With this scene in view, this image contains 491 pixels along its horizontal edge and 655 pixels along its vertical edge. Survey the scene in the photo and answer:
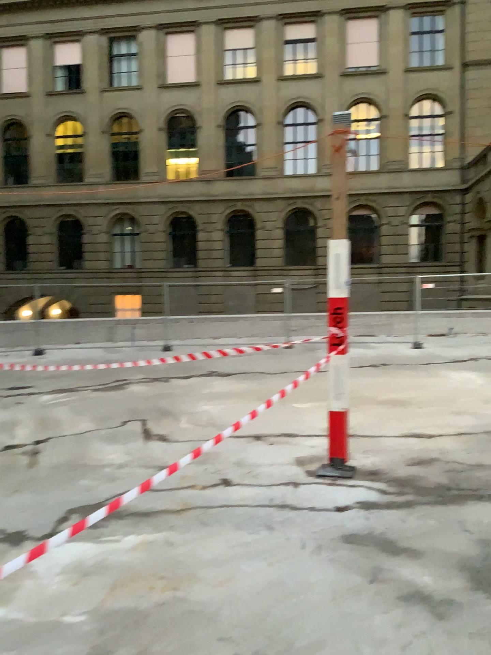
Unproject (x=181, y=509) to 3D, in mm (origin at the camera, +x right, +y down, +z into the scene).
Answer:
(-460, 1380, 3975)

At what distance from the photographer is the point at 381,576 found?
2.92 metres

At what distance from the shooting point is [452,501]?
394cm

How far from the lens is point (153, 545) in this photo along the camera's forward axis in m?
3.42

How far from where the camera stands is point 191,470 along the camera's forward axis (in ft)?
15.6

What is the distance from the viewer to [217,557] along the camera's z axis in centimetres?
321

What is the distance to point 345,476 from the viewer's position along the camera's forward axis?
4516 millimetres

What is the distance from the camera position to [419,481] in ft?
14.4

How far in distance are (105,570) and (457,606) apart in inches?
74.9

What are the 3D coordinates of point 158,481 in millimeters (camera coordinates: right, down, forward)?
(-721, 1347, 4559)

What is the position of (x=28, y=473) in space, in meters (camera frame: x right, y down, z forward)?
(-1.88, 1.33, 4.72)

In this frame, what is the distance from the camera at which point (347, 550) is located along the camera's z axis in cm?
323

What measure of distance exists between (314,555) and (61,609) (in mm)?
1408

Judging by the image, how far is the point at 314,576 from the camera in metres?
2.95
